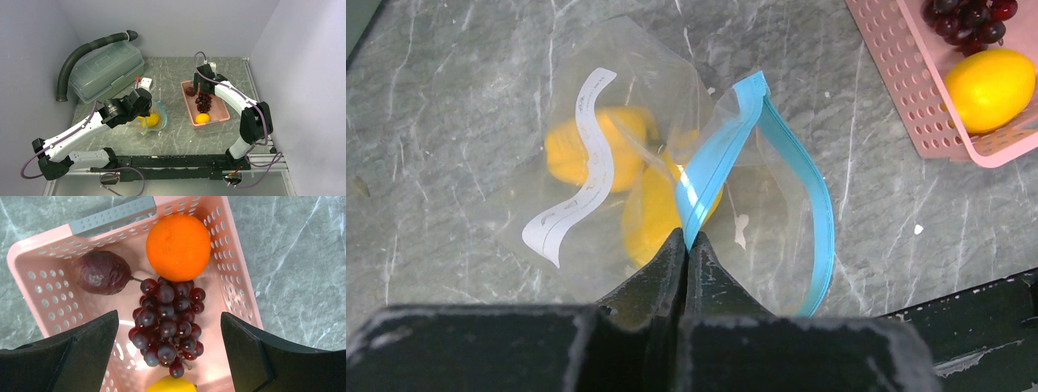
Between the point at column 736, row 62 and the point at column 570, row 144, which is further from where the shot was taken?
The point at column 736, row 62

The point at column 743, row 247 is how far from the camera in inches? A rough figure will do.
15 inches

distance camera the point at column 967, row 109
Report lengths in inches. A rough figure will do.
13 inches

Where along the depth axis is the point at column 910, row 91, counting from the camera in inches? A rough figure will do.
13 inches

From where this photo was taken, how far away is the point at column 875, row 105 in inches? A rough figure will do.
15 inches

